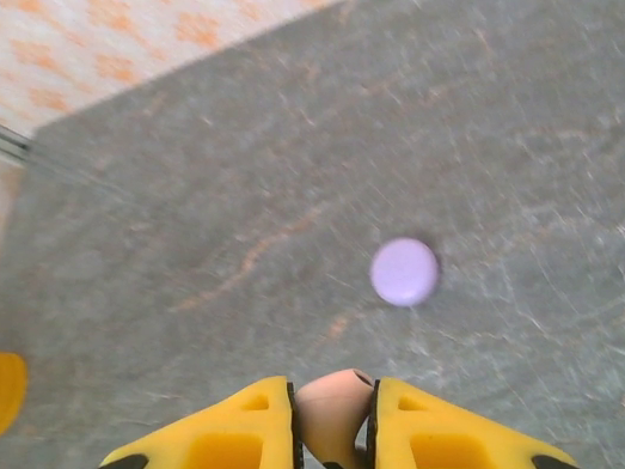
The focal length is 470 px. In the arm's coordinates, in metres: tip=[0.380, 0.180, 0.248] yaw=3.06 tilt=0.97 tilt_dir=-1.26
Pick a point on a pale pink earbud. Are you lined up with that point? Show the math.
Pale pink earbud: pixel (335, 402)
Spot straight below the gripper: (340, 404)
Offset right in the image ≈ 0.004 m
Offset up in the image ≈ 0.000 m
Image right, in the arm's axes = (cos(yaw), sin(yaw)) = (cos(3.06), sin(3.06)) = (-0.997, 0.082)
Image up, in the arm's axes = (-sin(yaw), cos(yaw)) = (-0.082, -0.997)
Move = offset right × image right + offset up × image up = 0.004 × (-0.997, 0.082) + 0.000 × (-0.082, -0.997) = (-0.004, 0.000) m
New position = tip + move = (0.380, 0.180) + (-0.004, 0.000) = (0.376, 0.180) m
Length of the move = √((-0.004)² + 0.000²) = 0.004 m
Lined up (within 0.02 m)? 0.004 < 0.02, so yes
